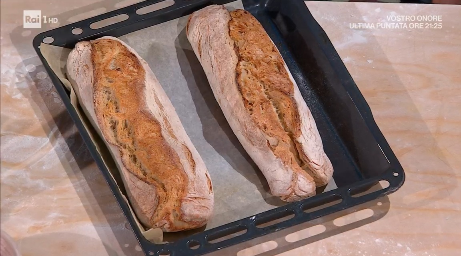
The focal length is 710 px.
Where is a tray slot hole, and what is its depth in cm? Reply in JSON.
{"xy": [227, 234], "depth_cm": 107.9}
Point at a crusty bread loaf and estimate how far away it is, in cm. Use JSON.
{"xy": [141, 134], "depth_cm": 110.2}
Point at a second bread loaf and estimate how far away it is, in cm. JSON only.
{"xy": [259, 100], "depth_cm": 115.0}
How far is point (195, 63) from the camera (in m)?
1.26
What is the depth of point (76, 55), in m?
1.17
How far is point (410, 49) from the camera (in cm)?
132.4
